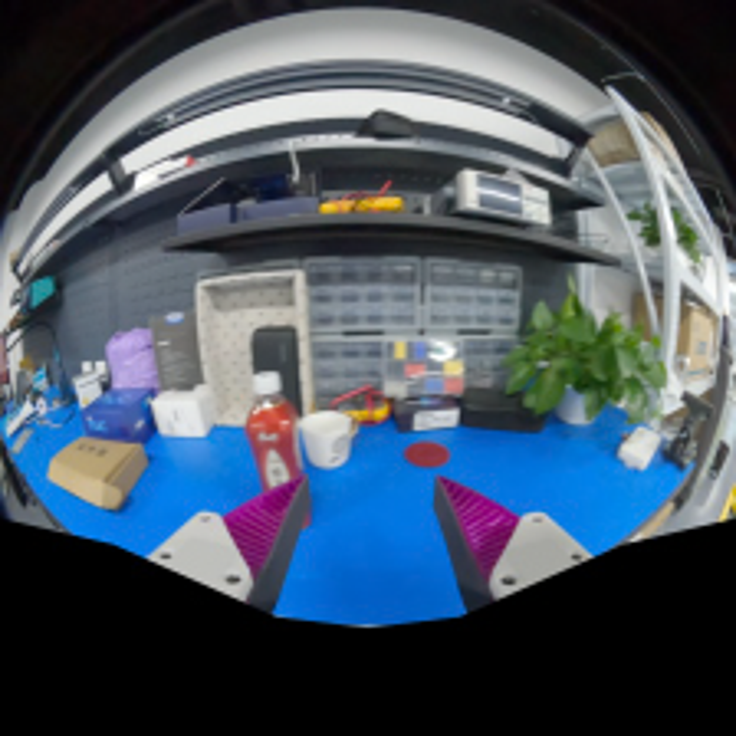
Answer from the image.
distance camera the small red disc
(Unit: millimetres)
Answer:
Close to 542 mm.
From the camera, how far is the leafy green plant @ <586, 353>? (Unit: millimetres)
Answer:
It's roughly 510 mm from the lens.
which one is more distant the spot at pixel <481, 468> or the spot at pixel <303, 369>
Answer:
I'd go with the spot at pixel <303, 369>.
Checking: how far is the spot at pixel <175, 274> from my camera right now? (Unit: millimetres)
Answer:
It's roughly 759 mm from the lens.
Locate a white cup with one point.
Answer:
<323, 435>
